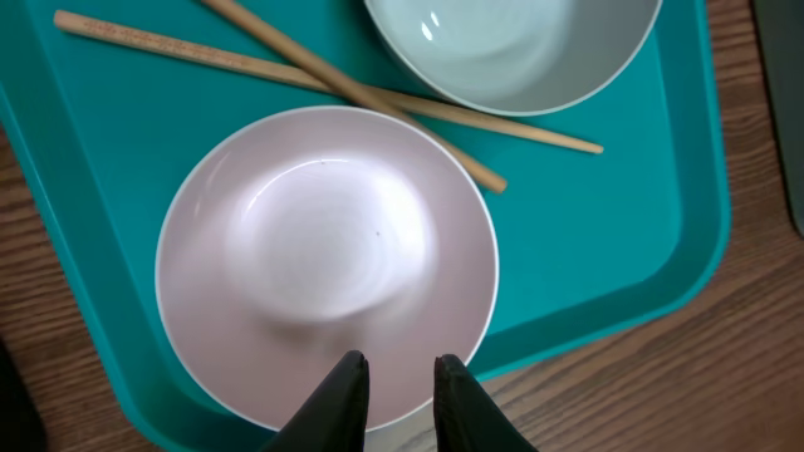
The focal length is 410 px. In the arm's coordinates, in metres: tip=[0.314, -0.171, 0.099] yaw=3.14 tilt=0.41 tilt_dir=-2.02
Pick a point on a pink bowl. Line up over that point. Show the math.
Pink bowl: at (328, 246)
Where the gripper would land: (363, 283)
Offset right in the picture ≈ -0.015 m
Offset up in the picture ≈ 0.017 m
Picture right, in the arm's axes = (cos(yaw), sin(yaw)) = (cos(3.14), sin(3.14)) = (-1.000, 0.002)
Picture up, in the arm's axes = (-sin(yaw), cos(yaw)) = (-0.002, -1.000)
Move = offset right * picture right + offset up * picture up = -0.015 * (-1.000, 0.002) + 0.017 * (-0.002, -1.000) = (0.015, -0.017) m
Target = tip + move = (0.314, -0.171) + (0.015, -0.017) = (0.329, -0.188) m
Length of the move = sqrt(0.015^2 + (-0.017)^2) = 0.023 m
Lined up to begin with (within 0.02 m)? 0.023 >= 0.02, so no
